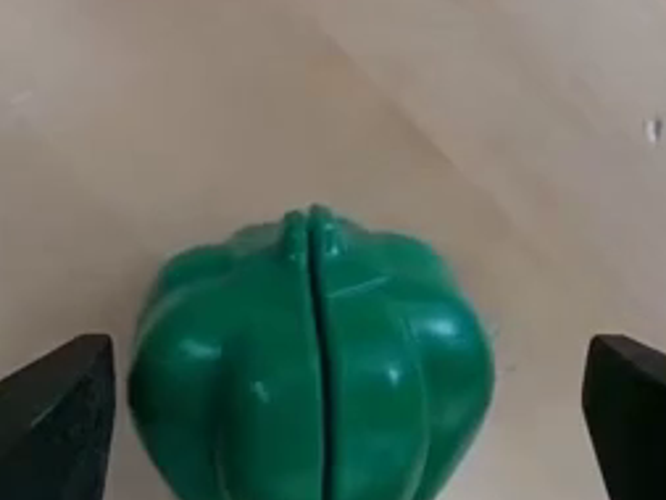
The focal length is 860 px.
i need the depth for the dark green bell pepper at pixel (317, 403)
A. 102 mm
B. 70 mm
A. 102 mm
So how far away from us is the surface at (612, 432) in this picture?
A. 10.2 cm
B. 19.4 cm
A. 10.2 cm
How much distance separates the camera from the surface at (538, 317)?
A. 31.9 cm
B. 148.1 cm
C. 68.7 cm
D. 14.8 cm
D. 14.8 cm
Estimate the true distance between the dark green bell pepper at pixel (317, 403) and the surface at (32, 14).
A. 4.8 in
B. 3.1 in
B. 3.1 in
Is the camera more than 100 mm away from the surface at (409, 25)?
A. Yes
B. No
A. Yes
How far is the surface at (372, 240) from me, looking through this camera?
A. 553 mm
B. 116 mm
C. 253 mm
B. 116 mm
